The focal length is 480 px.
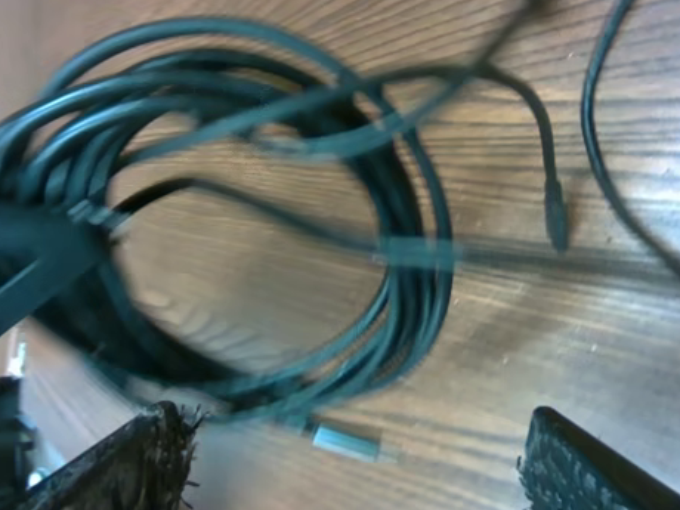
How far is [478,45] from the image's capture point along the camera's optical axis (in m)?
0.24

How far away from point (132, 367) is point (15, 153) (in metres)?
0.07

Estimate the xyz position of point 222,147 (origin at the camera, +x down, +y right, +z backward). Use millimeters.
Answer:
(-90, -97, -403)

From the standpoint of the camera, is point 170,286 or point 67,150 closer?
point 67,150

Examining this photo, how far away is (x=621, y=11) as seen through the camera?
19.8cm

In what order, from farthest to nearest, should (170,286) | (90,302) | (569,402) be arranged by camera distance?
1. (170,286)
2. (569,402)
3. (90,302)

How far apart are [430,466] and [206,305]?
0.24m

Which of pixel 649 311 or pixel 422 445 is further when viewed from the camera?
pixel 422 445

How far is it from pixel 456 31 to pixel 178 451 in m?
0.24

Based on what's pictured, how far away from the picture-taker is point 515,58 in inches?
9.09

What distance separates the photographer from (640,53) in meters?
0.19

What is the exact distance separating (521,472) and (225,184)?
0.976ft

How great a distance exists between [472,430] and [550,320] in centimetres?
7.3

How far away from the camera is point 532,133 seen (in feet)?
0.74

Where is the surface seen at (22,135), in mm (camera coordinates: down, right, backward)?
(-30, -80, -124)

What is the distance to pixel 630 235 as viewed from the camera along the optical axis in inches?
7.70

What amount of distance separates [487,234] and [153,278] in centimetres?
35.9

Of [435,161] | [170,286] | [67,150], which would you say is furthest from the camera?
[170,286]

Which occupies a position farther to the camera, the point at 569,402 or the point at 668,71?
the point at 569,402

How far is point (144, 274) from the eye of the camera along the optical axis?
0.50 meters

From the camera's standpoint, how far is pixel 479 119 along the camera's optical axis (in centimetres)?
24.4

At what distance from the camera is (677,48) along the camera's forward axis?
184 millimetres

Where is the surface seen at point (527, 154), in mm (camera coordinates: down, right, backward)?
(-49, 90, -226)
